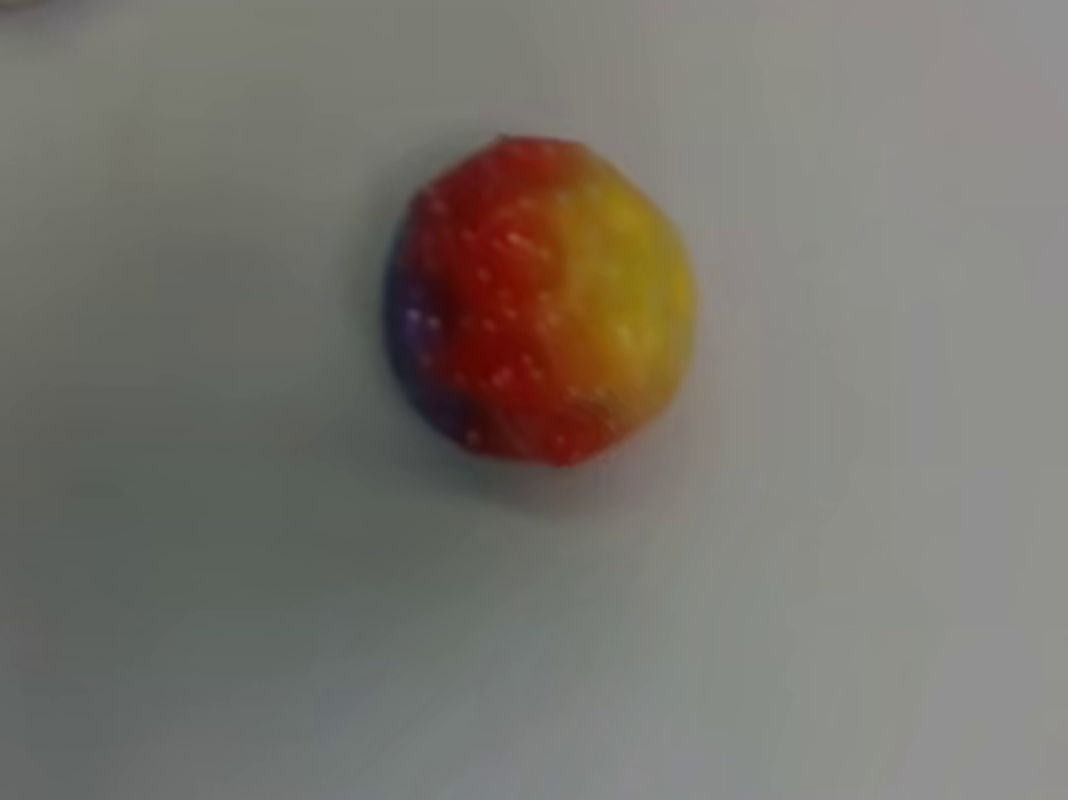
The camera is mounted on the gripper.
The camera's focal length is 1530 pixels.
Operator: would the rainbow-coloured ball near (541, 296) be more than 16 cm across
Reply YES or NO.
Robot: NO
